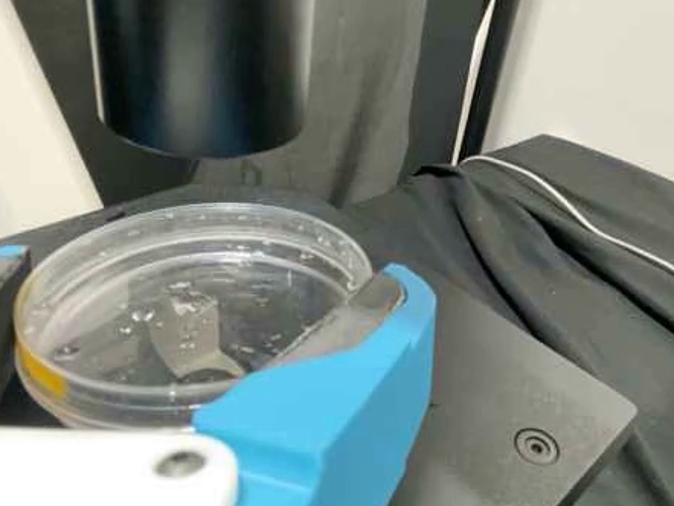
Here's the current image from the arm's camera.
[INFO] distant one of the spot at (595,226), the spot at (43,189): The spot at (595,226)
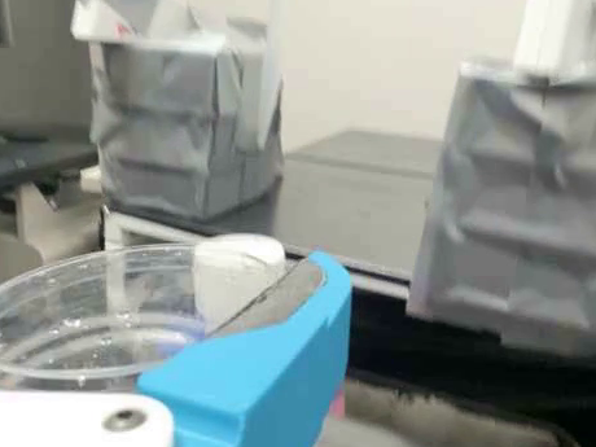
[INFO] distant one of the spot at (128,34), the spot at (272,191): The spot at (272,191)
